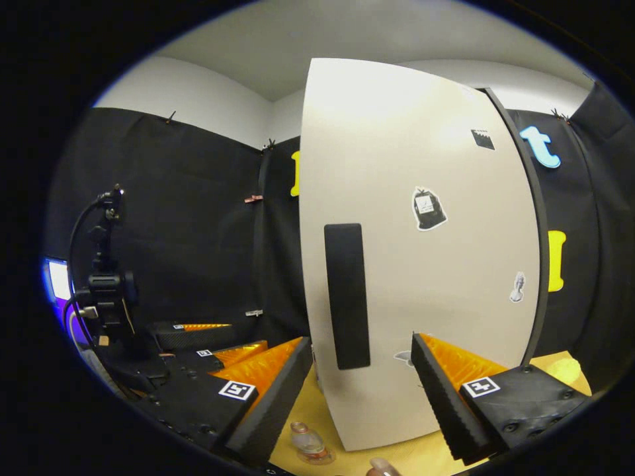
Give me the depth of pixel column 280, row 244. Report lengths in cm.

~111.5 centimeters

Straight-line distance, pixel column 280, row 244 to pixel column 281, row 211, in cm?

~20.9 centimeters

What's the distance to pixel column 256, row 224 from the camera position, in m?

~1.206 meters

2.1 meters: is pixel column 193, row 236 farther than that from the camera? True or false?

false

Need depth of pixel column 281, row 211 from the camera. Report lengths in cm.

~114.8 centimeters

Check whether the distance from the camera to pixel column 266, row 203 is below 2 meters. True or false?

true

